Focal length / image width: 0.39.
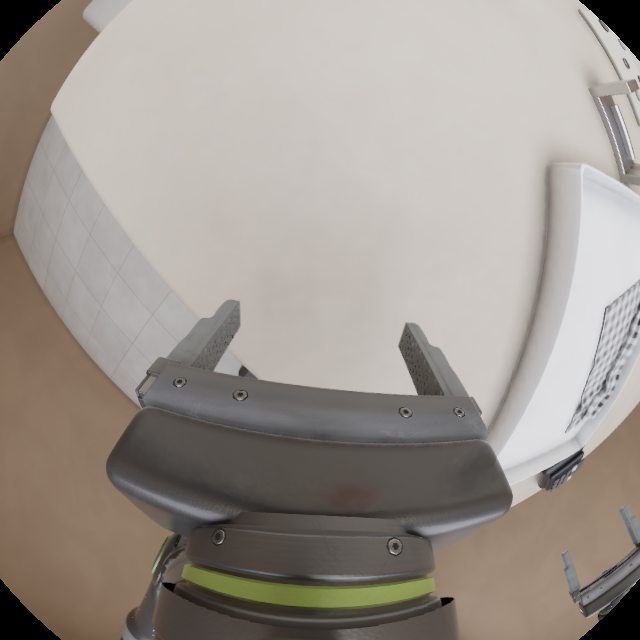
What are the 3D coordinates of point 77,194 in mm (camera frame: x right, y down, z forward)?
(-1295, -670, 739)

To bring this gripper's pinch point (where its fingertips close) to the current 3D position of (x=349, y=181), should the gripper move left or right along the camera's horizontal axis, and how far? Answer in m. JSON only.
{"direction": "right", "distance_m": 0.022}

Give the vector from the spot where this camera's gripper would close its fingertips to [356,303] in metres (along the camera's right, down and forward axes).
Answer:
(0.031, -0.017, 0.055)

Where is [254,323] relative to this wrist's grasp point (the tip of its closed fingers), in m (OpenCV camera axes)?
(-0.064, 0.001, 0.068)

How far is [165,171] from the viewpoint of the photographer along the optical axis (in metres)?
0.164

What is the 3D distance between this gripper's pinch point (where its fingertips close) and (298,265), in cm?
6.6

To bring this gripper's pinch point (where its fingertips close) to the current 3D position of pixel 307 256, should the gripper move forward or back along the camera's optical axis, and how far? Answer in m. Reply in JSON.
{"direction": "forward", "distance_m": 0.037}

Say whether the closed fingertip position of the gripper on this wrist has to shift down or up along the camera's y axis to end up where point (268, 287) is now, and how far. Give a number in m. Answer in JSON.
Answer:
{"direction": "up", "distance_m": 0.031}

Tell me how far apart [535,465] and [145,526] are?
1943 millimetres

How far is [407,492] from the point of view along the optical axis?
0.148 feet

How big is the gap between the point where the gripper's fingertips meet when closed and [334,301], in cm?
5.9

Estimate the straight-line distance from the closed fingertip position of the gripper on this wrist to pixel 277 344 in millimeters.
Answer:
92

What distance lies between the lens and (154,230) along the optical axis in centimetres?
18.9

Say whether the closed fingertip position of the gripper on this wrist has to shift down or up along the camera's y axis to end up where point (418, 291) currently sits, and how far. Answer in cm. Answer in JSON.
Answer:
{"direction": "up", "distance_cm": 2.9}

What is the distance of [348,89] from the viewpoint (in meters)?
0.134

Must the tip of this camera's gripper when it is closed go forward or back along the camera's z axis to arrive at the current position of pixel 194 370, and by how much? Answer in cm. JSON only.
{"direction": "back", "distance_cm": 9.0}

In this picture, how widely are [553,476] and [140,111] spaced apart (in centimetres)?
105.2

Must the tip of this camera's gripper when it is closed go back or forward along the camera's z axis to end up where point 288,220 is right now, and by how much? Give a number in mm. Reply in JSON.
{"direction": "forward", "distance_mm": 24}

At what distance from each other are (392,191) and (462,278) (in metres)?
0.103

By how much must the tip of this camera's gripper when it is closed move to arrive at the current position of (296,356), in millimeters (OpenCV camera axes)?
(-25, 34, 84)
